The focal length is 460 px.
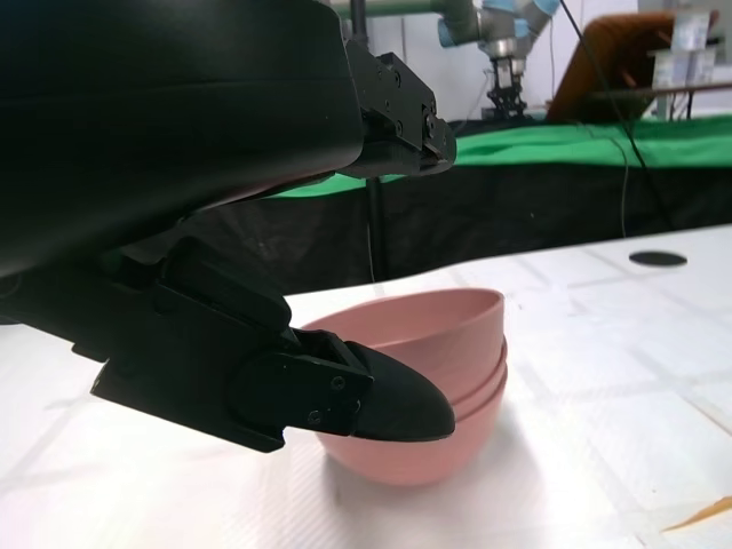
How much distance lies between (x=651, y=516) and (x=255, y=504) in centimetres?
20.1

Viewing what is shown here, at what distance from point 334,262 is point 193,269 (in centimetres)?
70.2

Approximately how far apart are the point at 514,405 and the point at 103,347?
27.7cm

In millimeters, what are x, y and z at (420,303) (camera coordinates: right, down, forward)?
(32, 19, 303)

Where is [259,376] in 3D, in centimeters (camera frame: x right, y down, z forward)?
(-2.4, 2.2, 9.7)

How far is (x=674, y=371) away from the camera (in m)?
0.320

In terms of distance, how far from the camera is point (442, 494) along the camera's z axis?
0.242m

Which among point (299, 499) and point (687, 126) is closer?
point (299, 499)

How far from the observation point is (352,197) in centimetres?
76.4

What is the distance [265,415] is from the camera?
0.098 metres

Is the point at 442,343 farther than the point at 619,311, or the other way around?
the point at 619,311

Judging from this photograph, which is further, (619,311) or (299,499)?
(619,311)

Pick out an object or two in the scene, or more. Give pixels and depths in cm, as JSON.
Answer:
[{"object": "green-draped table", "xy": [595, 143], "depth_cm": 76.4}]

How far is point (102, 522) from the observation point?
0.249m

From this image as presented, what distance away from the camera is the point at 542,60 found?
1.462 meters

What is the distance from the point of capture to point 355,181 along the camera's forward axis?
2.475 ft

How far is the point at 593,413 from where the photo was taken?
288 millimetres

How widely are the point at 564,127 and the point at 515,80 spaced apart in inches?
9.72
